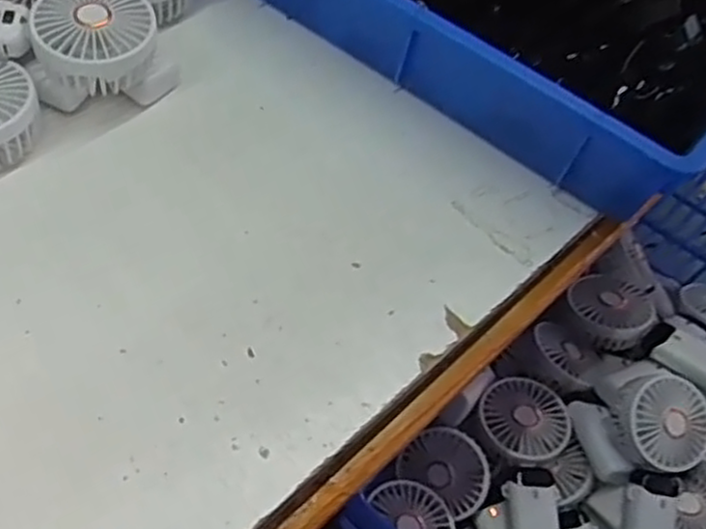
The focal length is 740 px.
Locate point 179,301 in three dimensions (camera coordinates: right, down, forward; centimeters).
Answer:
(-11.3, 2.4, 46.4)

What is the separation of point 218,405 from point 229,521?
6.7cm

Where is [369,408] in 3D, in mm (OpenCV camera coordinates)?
(7, 86, 447)

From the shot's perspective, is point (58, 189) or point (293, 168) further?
point (293, 168)

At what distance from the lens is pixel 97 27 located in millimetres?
499

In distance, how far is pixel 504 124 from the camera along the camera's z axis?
575 mm

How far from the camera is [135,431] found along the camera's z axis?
1.342 ft

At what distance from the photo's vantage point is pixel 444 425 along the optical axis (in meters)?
0.773

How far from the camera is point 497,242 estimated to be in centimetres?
54.3

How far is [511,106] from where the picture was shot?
0.559 metres

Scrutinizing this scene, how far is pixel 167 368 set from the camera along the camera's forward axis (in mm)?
435

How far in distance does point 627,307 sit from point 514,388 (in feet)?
0.557

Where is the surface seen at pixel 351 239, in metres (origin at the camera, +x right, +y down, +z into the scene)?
(-0.004, -0.017, 0.526)

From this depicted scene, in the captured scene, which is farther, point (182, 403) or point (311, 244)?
point (311, 244)

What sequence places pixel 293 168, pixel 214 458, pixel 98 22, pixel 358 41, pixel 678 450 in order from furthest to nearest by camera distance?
pixel 678 450, pixel 358 41, pixel 293 168, pixel 98 22, pixel 214 458

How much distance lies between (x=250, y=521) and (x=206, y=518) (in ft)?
0.079

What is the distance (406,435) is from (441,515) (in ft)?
0.895

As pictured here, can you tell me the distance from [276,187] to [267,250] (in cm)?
6.3

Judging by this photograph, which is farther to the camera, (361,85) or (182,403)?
(361,85)

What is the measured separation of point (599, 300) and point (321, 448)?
0.529m

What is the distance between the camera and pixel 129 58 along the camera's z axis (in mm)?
494

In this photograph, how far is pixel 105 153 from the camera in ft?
1.746

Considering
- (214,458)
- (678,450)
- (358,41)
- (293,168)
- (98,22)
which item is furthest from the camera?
(678,450)
